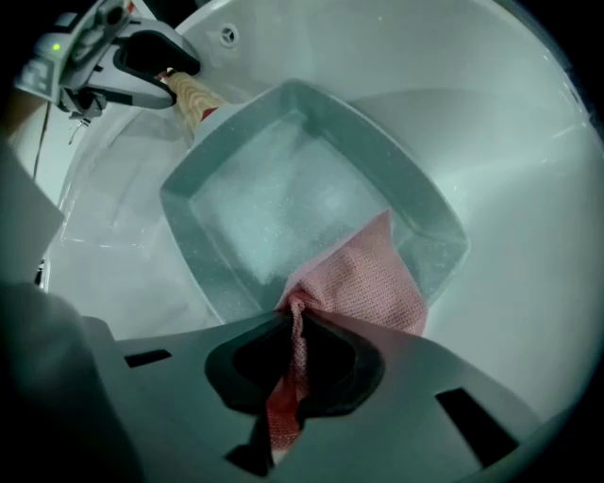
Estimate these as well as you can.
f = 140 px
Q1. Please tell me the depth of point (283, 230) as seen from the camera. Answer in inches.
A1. 4.4 in

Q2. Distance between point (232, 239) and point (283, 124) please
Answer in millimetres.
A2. 120 mm

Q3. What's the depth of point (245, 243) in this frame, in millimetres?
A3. 114 mm

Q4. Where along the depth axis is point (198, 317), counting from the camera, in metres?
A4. 0.120 m

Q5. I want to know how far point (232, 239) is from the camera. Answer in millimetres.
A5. 115 mm

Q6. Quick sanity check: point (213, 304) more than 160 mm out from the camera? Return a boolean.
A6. False

